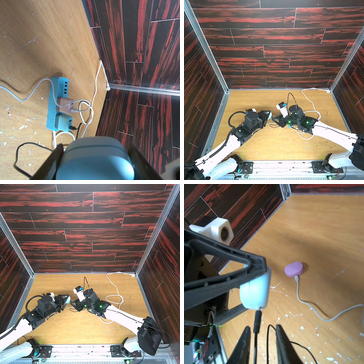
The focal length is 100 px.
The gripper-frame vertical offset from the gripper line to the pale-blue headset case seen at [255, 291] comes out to 4 cm up.
